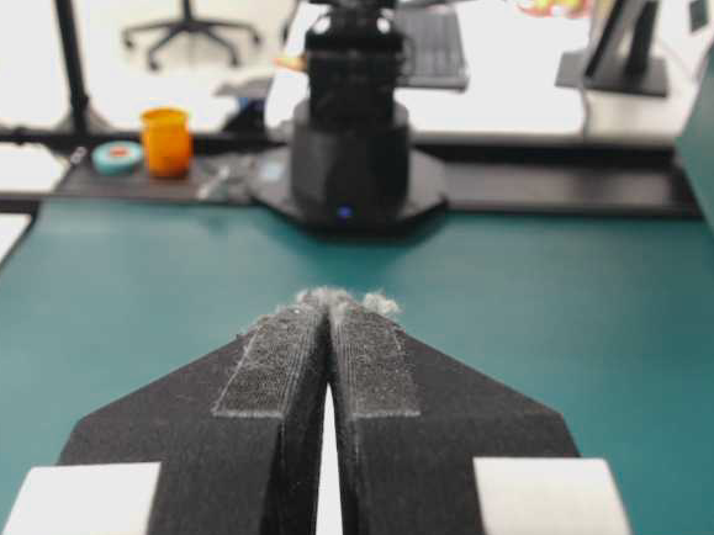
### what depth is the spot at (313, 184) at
75.5 cm

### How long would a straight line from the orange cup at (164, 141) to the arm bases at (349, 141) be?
23.8 cm

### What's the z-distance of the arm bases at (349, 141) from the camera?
71.7 cm

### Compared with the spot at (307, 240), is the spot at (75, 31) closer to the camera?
no

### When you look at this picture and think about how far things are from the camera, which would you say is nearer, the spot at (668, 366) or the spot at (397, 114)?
the spot at (668, 366)

